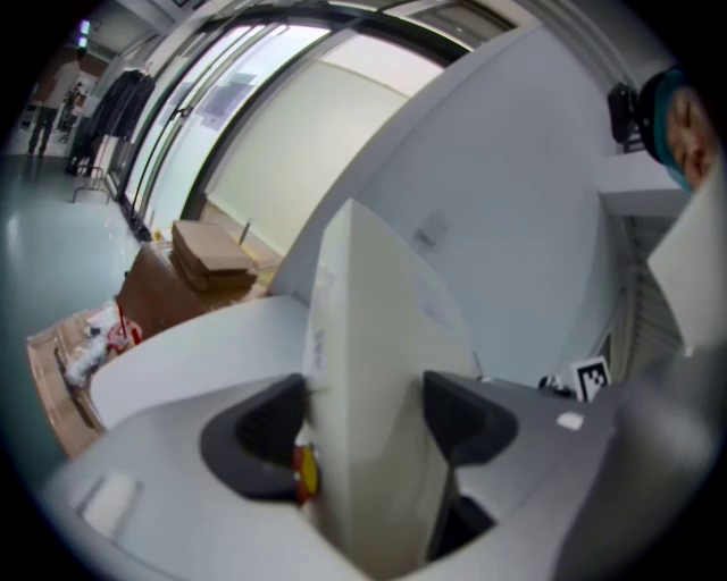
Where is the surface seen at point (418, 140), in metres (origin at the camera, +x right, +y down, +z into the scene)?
(0.197, -0.543, 0.487)

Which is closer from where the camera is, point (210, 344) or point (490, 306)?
point (210, 344)

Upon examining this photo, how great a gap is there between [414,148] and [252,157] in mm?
951

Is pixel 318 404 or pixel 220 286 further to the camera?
pixel 220 286

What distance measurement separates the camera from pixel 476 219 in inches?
21.49

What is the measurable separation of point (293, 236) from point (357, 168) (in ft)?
1.819

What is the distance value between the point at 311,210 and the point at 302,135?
18.26 inches

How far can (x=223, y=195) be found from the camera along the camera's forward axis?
83.9cm

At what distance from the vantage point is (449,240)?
1.867 feet

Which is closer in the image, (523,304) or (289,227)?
(523,304)

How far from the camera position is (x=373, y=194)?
542 mm

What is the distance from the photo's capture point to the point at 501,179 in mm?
502

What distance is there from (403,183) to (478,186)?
0.967 ft

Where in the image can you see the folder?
(375, 376)

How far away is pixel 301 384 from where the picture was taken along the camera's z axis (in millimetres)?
80

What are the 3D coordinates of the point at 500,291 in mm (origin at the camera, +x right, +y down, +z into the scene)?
(565, 5, 601)

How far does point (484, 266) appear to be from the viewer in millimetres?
582

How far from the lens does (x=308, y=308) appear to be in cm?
62.5
